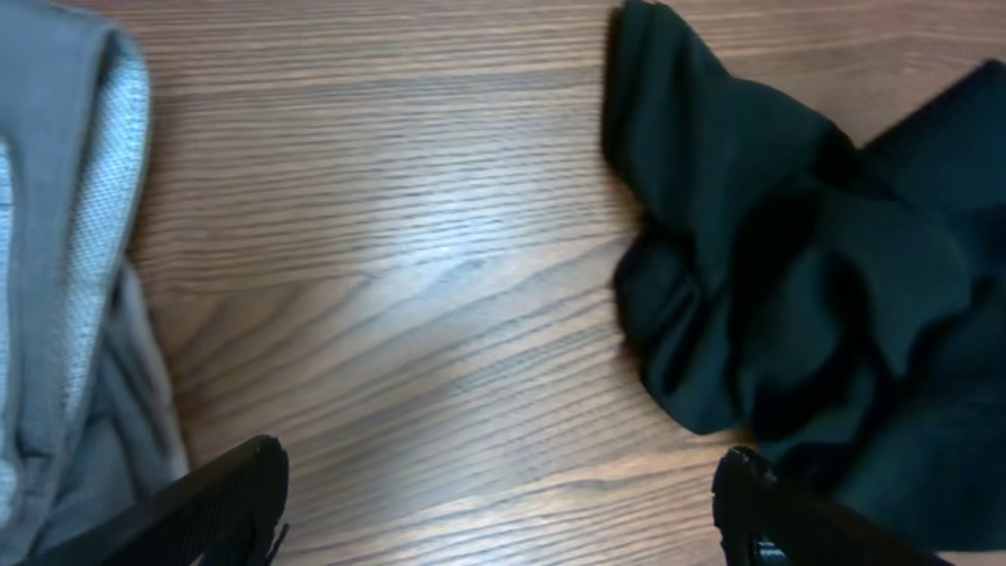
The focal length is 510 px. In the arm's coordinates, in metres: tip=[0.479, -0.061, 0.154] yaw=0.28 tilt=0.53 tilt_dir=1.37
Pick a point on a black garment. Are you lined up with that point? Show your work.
Black garment: at (811, 290)
Going straight down, the gripper lands at: (417, 354)
Offset right in the picture ≈ 0.158 m
Offset up in the picture ≈ 0.035 m
Picture right, in the arm's axes = (cos(yaw), sin(yaw)) = (cos(0.28), sin(0.28)) = (0.961, 0.276)
Picture up, in the arm's axes = (-sin(yaw), cos(yaw)) = (-0.276, 0.961)
Move = offset right × picture right + offset up × picture up = 0.158 × (0.961, 0.276) + 0.035 × (-0.276, 0.961) = (0.142, 0.077) m
New position = tip + move = (0.479, -0.061) + (0.142, 0.077) = (0.621, 0.016) m
Distance to move = √(0.142² + 0.077²) = 0.162 m
Lined up (within 0.02 m)? 0.162 ≥ 0.02, so no
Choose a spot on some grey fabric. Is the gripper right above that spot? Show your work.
Grey fabric: at (88, 437)
Going straight down, the gripper lands at: (417, 354)
Offset right in the picture ≈ -0.112 m
Offset up in the picture ≈ -0.018 m
Picture right, in the arm's axes = (cos(yaw), sin(yaw)) = (cos(0.28), sin(0.28)) = (0.961, 0.276)
Picture up, in the arm's axes = (-sin(yaw), cos(yaw)) = (-0.276, 0.961)
Move = offset right × picture right + offset up × picture up = -0.112 × (0.961, 0.276) + (-0.018) × (-0.276, 0.961) = (-0.103, -0.048) m
New position = tip + move = (0.479, -0.061) + (-0.103, -0.048) = (0.376, -0.109) m
Distance to move = √((-0.103)² + (-0.048)²) = 0.114 m
Lined up (within 0.02 m)? 0.114 ≥ 0.02, so no
